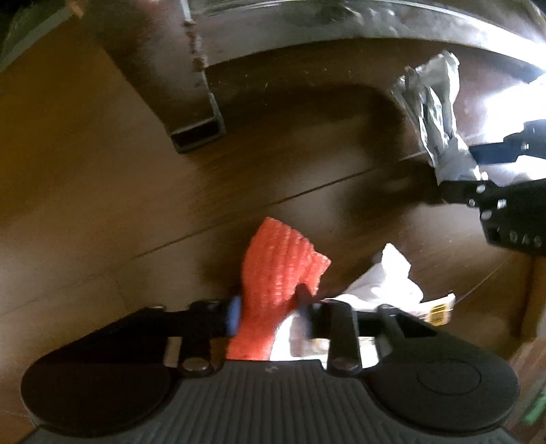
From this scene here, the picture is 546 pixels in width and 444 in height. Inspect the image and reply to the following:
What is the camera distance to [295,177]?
0.547 ft

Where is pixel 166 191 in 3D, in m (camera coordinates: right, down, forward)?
(-0.069, -0.024, 0.159)

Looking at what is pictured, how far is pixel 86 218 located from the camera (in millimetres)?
152

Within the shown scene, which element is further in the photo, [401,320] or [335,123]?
[335,123]

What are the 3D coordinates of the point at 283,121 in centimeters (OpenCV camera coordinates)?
(1.0, -7.4, 16.5)

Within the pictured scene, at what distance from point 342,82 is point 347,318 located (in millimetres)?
170

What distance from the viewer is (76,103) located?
0.502 ft

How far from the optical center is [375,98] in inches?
6.77

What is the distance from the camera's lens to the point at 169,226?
0.159 m

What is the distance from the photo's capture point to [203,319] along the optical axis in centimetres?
8.8

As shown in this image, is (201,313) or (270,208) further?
(270,208)

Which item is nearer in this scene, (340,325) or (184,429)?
(184,429)

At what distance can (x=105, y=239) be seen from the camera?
15.3 cm

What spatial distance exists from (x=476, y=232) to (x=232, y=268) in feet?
0.733

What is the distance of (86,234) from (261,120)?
152mm

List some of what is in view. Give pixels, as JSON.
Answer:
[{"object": "printed packet", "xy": [385, 283]}, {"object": "grey metal table leg", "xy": [194, 130]}, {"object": "orange-red ribbed foam mesh sleeve", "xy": [283, 266]}]

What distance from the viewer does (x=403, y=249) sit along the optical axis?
6.76 inches

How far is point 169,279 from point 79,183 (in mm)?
103
